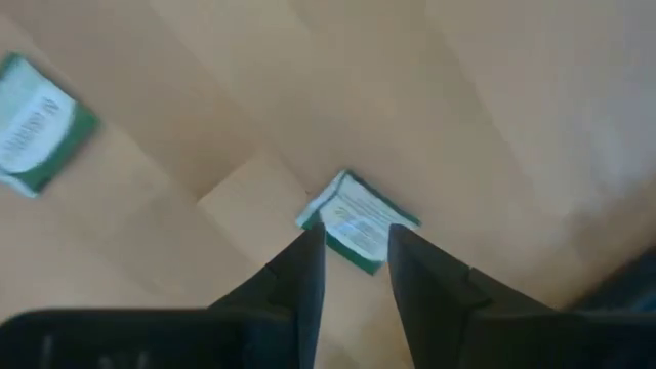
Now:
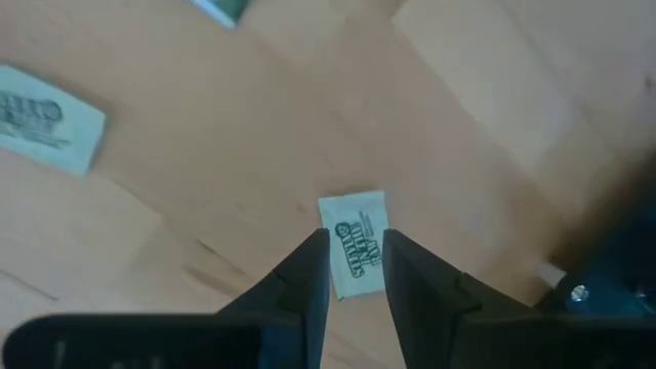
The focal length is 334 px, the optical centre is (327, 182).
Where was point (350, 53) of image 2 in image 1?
[148, 235]
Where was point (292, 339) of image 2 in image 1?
on the gripper
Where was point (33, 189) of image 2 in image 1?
out of view
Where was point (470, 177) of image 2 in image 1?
hidden
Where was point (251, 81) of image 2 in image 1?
[50, 248]
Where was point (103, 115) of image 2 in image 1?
out of view
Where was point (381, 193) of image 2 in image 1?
hidden
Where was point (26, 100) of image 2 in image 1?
out of view
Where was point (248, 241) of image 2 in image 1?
out of view
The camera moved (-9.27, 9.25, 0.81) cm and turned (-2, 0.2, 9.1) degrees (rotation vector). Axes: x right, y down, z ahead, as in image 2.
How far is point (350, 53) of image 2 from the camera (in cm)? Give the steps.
Same point in image 1: (148, 235)
Lens distortion: small
With the camera's turn undone = (148, 235) rotated by (2, -0.2, -9.1) degrees = (157, 251)
Parallax in y = 251 - 53 = 198 px
Pixels from centre = 251 - 182 = 69 px
Depth = (focal length · move down - pixels from centre · move ahead) / parallax = (334 · 9.25 - 69 · 0.81) / 198 = (3089.5 - 55.89) / 198 = 3033.61 / 198 = 15.3 cm
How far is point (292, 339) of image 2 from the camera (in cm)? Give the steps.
Same point in image 1: it moves with the camera, so can't triangulate
Estimated depth ≈ 4.8 cm
